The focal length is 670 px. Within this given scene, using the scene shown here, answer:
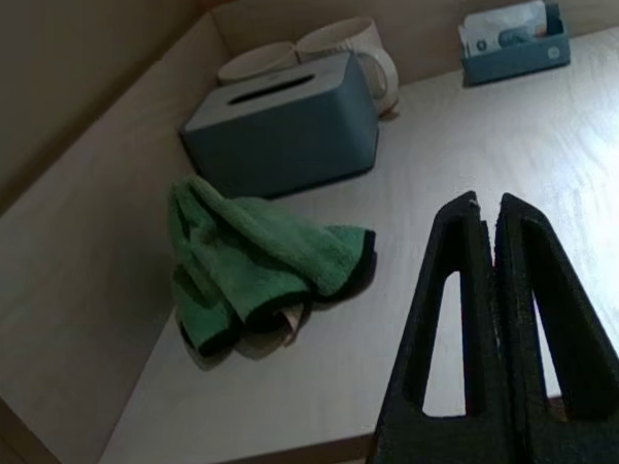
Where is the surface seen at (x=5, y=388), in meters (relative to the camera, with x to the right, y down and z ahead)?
(-0.161, 0.085, 0.396)

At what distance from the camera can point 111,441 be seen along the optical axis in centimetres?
46.0

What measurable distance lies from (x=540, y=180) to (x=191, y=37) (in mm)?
393

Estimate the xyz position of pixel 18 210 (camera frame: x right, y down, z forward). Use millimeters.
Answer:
(-170, -13, 437)

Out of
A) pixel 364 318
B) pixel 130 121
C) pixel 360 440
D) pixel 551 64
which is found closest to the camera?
pixel 360 440

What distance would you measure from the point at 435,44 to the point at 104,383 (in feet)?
1.693

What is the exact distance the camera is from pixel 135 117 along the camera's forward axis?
58.5 centimetres

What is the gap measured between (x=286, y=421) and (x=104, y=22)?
38.4 centimetres

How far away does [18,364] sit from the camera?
1.336 ft

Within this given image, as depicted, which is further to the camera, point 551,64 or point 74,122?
point 551,64

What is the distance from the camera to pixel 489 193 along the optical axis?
1.739 ft

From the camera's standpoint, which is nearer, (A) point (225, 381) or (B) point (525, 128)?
(A) point (225, 381)

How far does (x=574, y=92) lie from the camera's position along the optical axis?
24.77 inches

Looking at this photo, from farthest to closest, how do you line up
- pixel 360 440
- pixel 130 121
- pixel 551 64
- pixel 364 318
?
pixel 551 64
pixel 130 121
pixel 364 318
pixel 360 440

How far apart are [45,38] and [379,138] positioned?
12.43 inches

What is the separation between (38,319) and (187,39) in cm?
37.4

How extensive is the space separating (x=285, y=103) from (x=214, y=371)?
0.822ft

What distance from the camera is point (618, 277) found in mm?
393

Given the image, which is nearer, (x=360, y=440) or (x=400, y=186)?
(x=360, y=440)

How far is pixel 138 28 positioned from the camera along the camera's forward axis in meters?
0.655

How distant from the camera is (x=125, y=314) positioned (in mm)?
511

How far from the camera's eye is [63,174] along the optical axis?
1.584 ft

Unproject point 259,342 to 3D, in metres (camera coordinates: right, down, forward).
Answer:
(-0.033, 0.078, 0.486)
